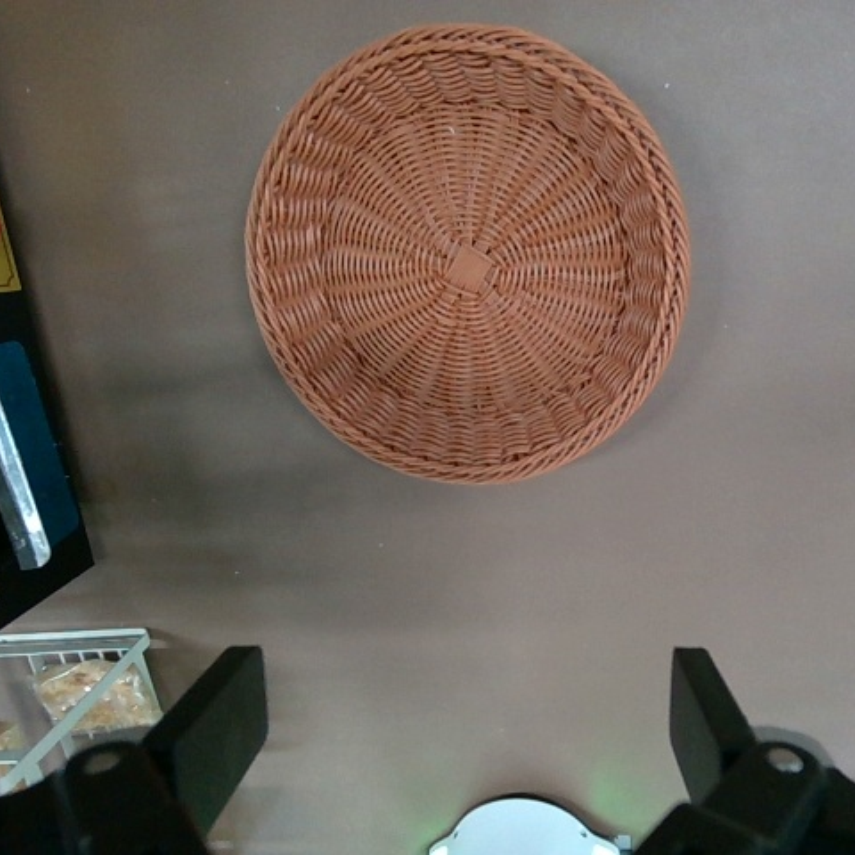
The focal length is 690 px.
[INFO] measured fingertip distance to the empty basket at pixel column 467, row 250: 373 mm
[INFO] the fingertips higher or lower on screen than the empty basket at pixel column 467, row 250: lower
